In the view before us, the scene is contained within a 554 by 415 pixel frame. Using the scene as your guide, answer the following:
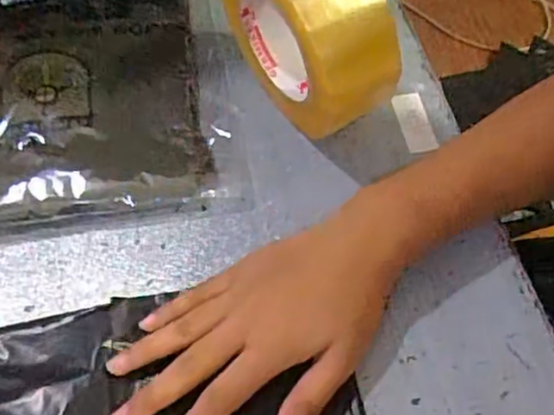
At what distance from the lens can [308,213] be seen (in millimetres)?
420

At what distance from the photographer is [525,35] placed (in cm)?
151.0

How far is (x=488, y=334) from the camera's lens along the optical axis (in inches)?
14.36

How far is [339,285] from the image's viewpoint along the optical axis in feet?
1.137

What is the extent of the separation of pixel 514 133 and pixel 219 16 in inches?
9.94

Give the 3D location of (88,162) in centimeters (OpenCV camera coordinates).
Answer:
(-12.0, -2.9, 42.8)

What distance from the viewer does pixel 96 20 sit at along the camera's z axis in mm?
505

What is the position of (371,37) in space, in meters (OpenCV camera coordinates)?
(0.054, -0.095, 0.367)

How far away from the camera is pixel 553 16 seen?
140.1cm

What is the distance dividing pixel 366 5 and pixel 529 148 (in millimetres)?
123

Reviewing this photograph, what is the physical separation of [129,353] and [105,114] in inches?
6.75

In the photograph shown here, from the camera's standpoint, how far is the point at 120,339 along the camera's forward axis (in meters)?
0.373

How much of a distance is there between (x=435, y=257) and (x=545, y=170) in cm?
8.2

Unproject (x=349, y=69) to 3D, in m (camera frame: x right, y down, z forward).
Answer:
(0.041, -0.077, 0.364)

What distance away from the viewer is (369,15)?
0.365 meters

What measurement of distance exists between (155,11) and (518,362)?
14.07 inches

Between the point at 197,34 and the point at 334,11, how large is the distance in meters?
0.176

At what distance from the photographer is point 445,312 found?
0.373 metres
